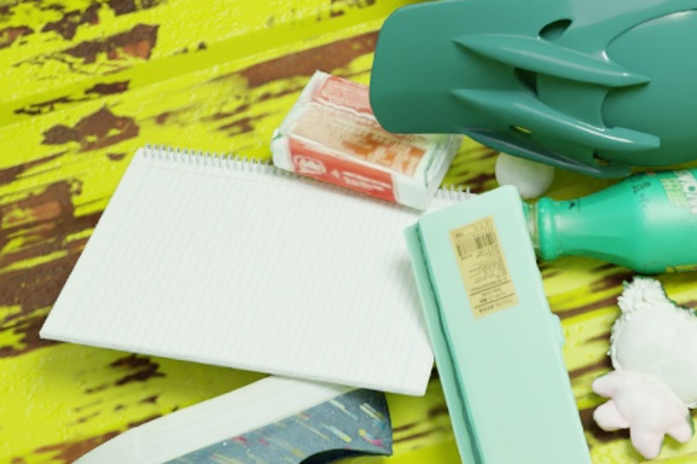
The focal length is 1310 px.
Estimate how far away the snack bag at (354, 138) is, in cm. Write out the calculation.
Opposite edges: (286, 115), (445, 175)
Actual span ≈ 11.6 cm
Span in the image = √((445 - 286)² + (175 - 115)²) = 170 px
Depth = focal length · actual span / span in the image = 1310 · 11.6 / 170 = 89.4 cm
